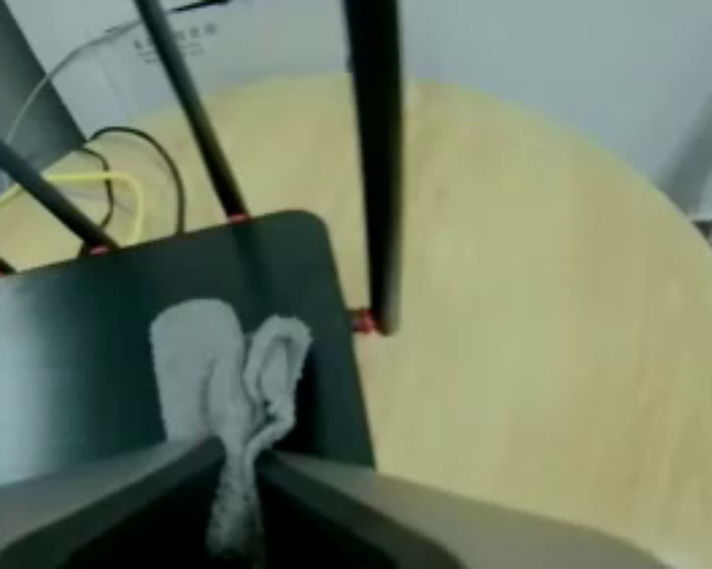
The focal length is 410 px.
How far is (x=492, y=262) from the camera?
0.724ft

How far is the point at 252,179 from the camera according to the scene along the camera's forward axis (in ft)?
0.921

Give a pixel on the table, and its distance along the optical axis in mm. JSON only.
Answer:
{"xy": [581, 330], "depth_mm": 192}

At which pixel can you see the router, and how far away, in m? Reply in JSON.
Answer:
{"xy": [41, 357], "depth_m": 0.149}

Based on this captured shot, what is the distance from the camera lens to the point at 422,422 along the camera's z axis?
0.175m

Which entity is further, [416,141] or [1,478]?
[416,141]

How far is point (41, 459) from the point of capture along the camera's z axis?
0.402 feet

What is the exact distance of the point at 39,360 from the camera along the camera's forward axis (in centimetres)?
14.8

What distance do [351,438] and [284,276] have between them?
0.232 feet

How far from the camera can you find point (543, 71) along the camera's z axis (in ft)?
1.388

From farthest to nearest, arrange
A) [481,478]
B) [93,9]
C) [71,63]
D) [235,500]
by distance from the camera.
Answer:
1. [71,63]
2. [93,9]
3. [481,478]
4. [235,500]

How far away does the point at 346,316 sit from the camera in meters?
0.157

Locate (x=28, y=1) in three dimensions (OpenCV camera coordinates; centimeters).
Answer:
(-35.7, -32.2, 29.3)

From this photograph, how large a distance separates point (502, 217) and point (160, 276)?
19.0cm

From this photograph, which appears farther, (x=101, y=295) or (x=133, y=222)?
(x=133, y=222)

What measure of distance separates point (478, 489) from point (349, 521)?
0.324 ft

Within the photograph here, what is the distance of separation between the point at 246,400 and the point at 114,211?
9.38 inches

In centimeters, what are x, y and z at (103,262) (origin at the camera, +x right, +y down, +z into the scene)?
(-12.6, -0.8, 17.9)

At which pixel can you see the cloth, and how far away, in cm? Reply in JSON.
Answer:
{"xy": [230, 368], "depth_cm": 11.6}

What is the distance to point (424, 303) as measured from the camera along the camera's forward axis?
0.210 m
